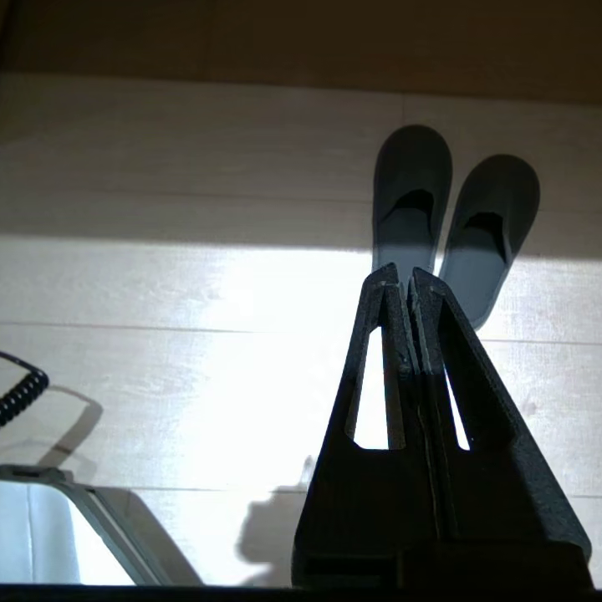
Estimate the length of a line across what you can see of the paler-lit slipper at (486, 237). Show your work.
Real size ~ 9.9 cm
Opposite edges: (452, 222), (517, 252)
Apparent size = sqrt((517 - 452)**2 + (252 - 222)**2) = 72 px
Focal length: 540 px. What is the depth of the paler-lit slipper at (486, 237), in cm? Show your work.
Depth = focal length * real size / apparent size = 540 * 9.9 / 72 = 74.2 cm
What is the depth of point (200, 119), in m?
0.788
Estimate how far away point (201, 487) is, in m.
0.641
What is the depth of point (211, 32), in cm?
83.5
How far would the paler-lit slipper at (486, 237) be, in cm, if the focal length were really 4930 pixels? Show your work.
Depth = focal length * real size / apparent size = 4930 * 9.9 / 72 = 677.9 cm
